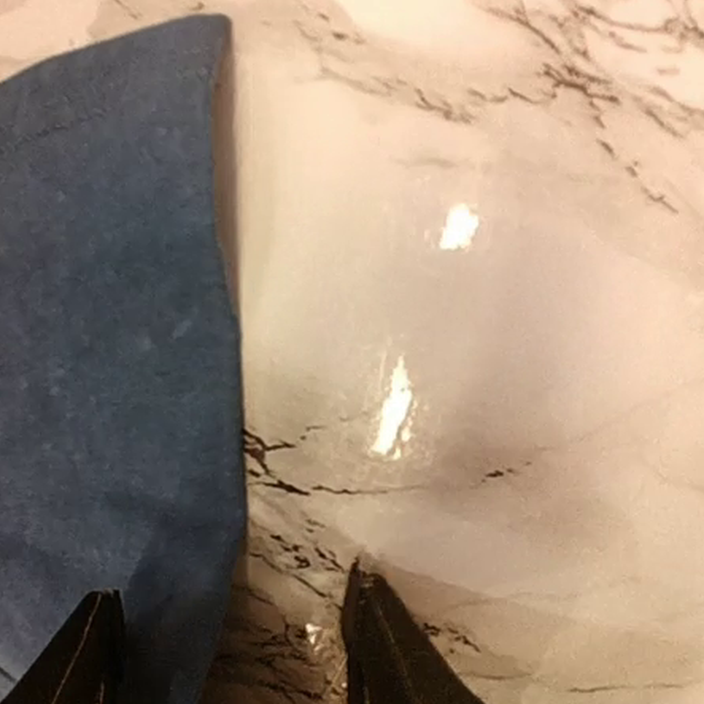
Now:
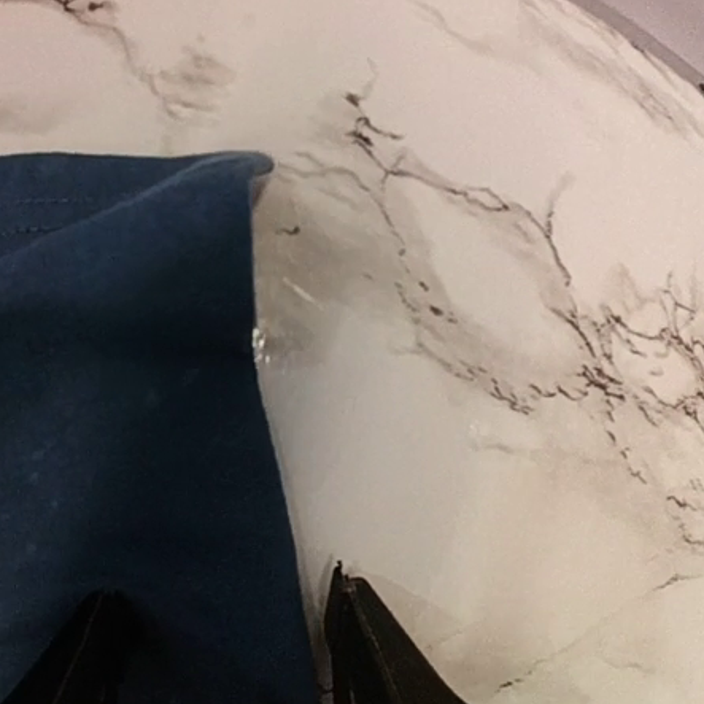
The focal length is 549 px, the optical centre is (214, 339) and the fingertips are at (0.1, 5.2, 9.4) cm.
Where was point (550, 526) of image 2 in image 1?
[530, 256]
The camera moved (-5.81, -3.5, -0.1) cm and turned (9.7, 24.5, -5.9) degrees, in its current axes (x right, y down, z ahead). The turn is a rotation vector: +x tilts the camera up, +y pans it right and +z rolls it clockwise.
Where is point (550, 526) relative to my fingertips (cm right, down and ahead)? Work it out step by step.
In image 1: (530, 256)
Lens distortion: too large to triangulate
Depth by eye ≈ 9.8 cm
Right of the camera ≈ 7.2 cm
Down from the camera ≈ 4.0 cm
Offset = (right, down, depth) - fingertips = (7.2, 4.0, 9.8) - (0.1, 5.2, 9.4) = (7.1, -1.2, 0.4) cm
If I closed now, would that point be between the fingertips? no
